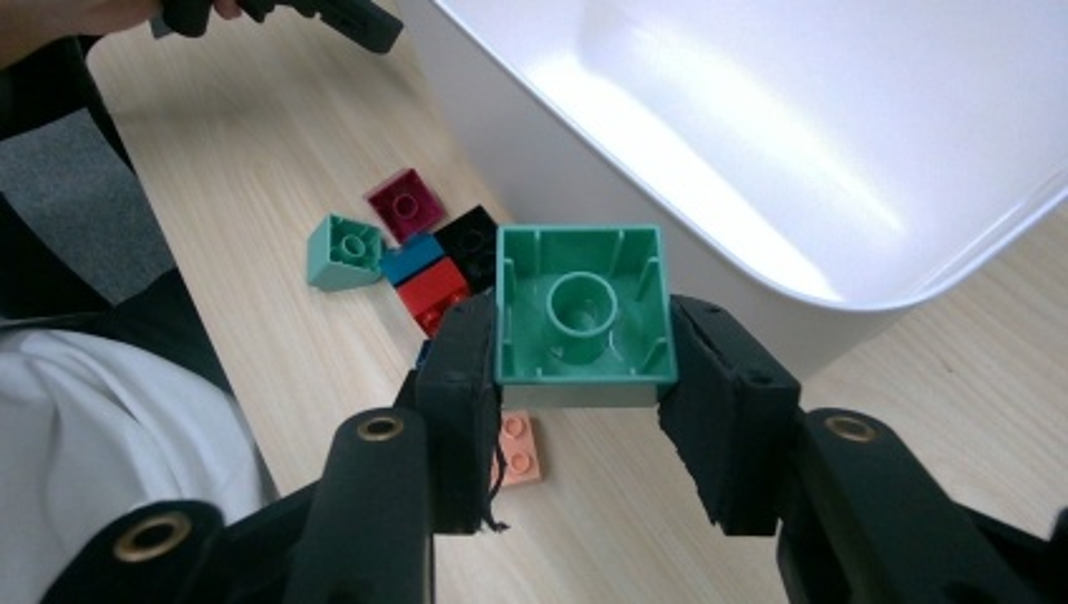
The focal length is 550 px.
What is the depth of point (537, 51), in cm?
34.4
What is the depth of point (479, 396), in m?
0.07
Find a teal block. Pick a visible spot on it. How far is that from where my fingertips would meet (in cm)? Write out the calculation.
Where the fingertips would meet: pixel (576, 333), depth ~ 11.2 cm
Teal block: pixel (346, 240), depth ~ 30.4 cm
Ahead = object depth - fingertip depth = 30.4 - 11.2 = 19.2 cm
Right of the fingertips ~ -11.3 cm
Down from the fingertips ~ -4.1 cm
Total distance = sqrt(ahead**2 + right**2 + down**2) = sqrt(19.2**2 + (-11.3)**2 + (-4.1)**2) = 22.7 cm
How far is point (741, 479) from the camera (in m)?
0.07
